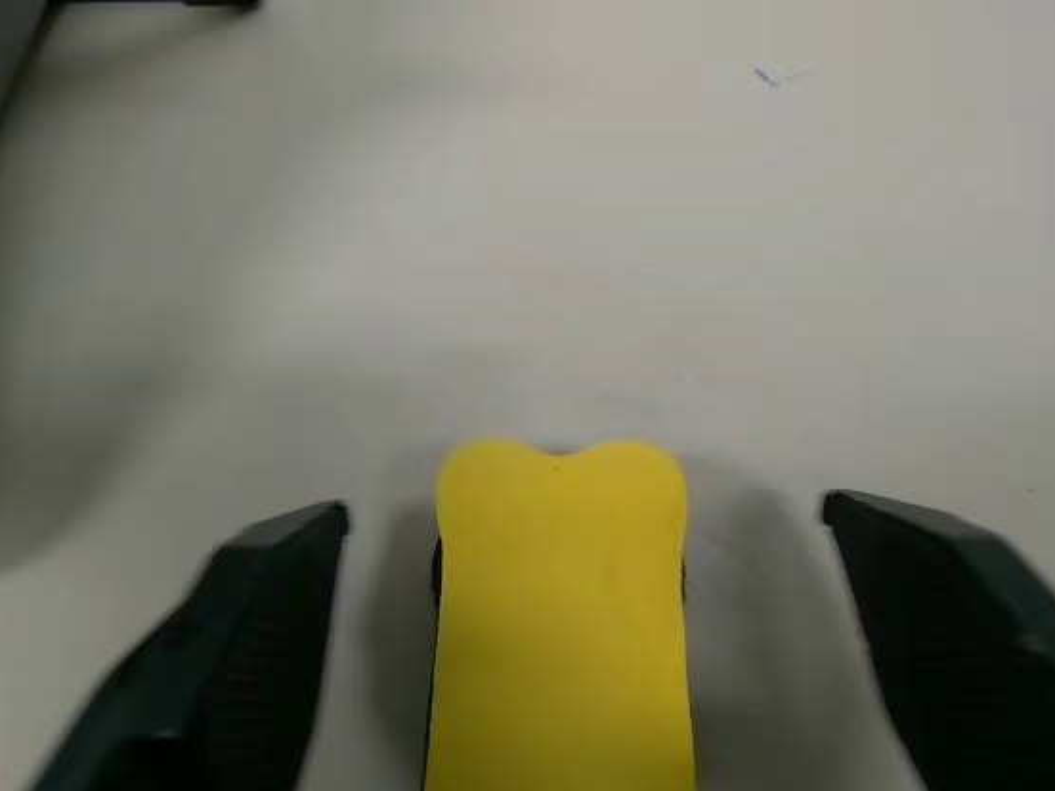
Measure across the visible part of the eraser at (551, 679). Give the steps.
Physical size ≈ 3.0 cm
Opposite edges: (432, 679), (687, 679)
Size in the image = 687 - 432 = 255 px
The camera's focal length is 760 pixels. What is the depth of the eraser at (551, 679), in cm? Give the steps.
Distance from the camera = focal length · physical size / size in the image = 760 · 3.0 / 255 = 8.9 cm
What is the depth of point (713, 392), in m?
0.124
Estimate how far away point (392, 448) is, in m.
0.119
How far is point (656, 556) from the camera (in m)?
0.094
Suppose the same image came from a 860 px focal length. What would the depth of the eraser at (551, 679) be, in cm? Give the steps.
Distance from the camera = focal length · physical size / size in the image = 860 · 3.0 / 255 = 10.1 cm
